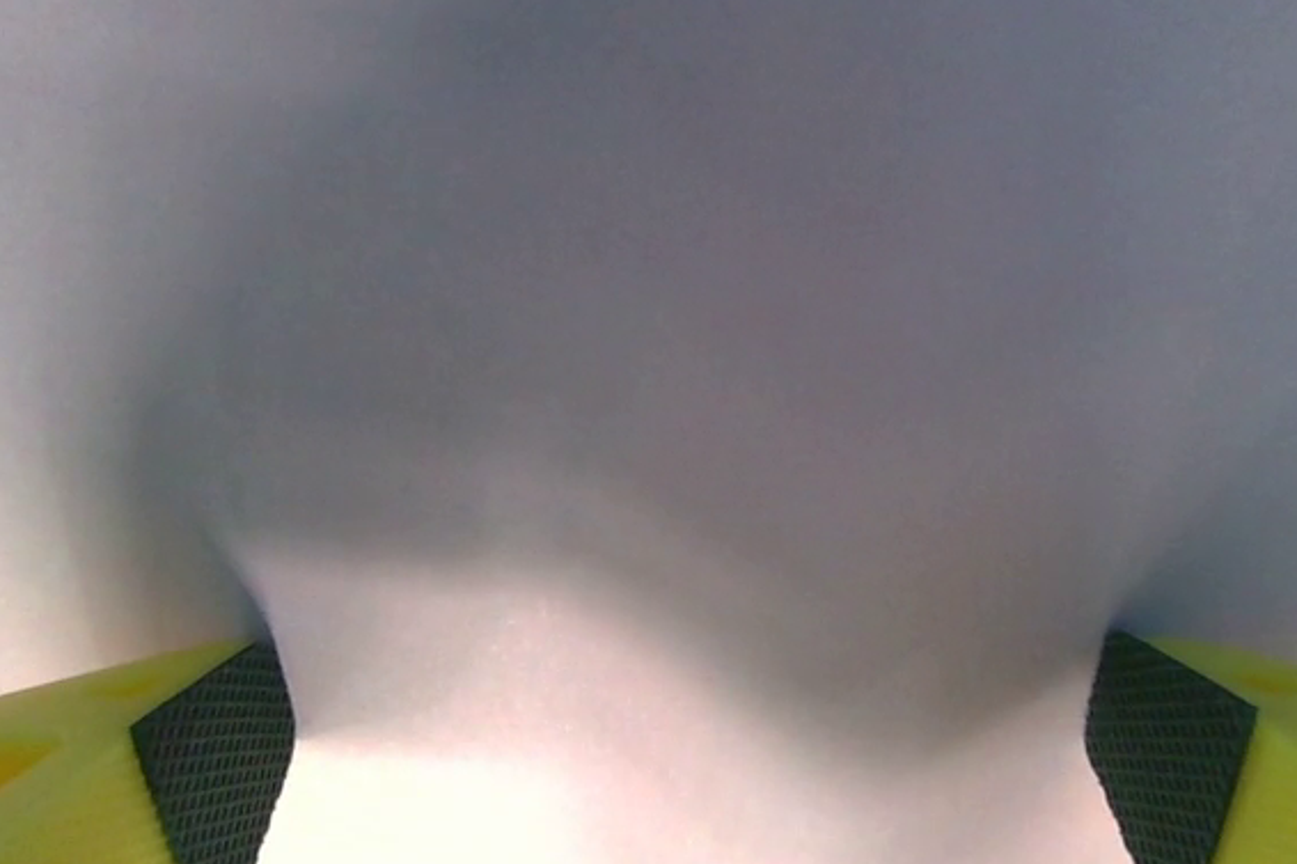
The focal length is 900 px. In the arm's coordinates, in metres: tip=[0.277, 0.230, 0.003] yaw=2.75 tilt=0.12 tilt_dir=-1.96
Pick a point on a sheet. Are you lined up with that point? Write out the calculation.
Sheet: pixel (674, 363)
Spot straight below the gripper: (690, 681)
Offset right in the image ≈ -0.001 m
Offset up in the image ≈ 0.036 m
Image right, in the arm's axes = (cos(yaw), sin(yaw)) = (cos(2.75), sin(2.75)) = (-0.924, 0.382)
Image up, in the arm's axes = (-sin(yaw), cos(yaw)) = (-0.382, -0.924)
Move = offset right * image right + offset up * image up = -0.001 * (-0.924, 0.382) + 0.036 * (-0.382, -0.924) = (-0.013, -0.034) m
Goal = tip + move = (0.277, 0.230) + (-0.013, -0.034) = (0.264, 0.196) m
Length of the move = sqrt((-0.013)^2 + (-0.034)^2) = 0.036 m
Lined up (within 0.02 m)? 0.036 >= 0.02, so no
